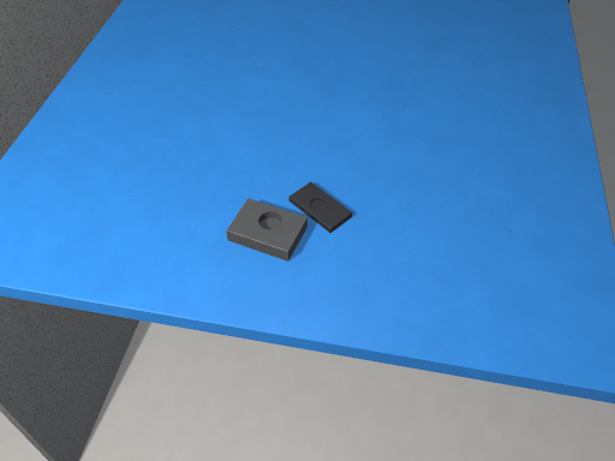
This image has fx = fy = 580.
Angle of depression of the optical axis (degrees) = 50
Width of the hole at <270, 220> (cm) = 3.4
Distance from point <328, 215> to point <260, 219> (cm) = 10.1
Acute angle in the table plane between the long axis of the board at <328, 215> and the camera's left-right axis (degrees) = 46
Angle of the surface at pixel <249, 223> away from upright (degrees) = 90
